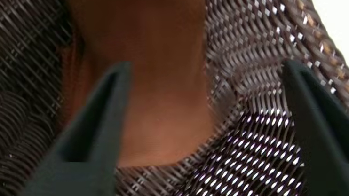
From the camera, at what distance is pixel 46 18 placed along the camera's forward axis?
8.06 inches

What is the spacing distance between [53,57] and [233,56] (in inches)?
5.53

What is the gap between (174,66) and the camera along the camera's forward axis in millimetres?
200

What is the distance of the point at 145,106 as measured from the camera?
0.640 ft

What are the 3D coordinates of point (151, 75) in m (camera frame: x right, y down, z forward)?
(-0.014, -0.014, 0.195)

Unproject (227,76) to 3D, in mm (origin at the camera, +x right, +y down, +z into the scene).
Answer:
(48, -20, 276)

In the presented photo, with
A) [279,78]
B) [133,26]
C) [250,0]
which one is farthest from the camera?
[279,78]

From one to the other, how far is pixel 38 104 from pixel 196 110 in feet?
0.347

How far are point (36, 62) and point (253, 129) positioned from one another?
0.182 metres

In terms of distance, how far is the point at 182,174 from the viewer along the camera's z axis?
0.883 feet

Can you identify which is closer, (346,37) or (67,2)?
(67,2)

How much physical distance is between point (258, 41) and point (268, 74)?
3.0cm

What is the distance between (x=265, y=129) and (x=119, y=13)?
155mm

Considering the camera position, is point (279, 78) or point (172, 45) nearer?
point (172, 45)

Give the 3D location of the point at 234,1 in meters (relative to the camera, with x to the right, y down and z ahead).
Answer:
(0.044, -0.071, 0.221)

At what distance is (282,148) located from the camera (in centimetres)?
24.1

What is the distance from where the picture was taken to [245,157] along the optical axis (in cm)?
25.6

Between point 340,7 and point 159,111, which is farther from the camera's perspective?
point 340,7

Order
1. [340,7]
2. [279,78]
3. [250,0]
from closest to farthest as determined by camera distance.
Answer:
[250,0] → [279,78] → [340,7]

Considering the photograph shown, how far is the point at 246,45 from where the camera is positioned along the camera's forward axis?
240 millimetres

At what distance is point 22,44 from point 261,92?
0.188m

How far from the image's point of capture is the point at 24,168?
0.515 ft

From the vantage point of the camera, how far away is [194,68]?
0.208m
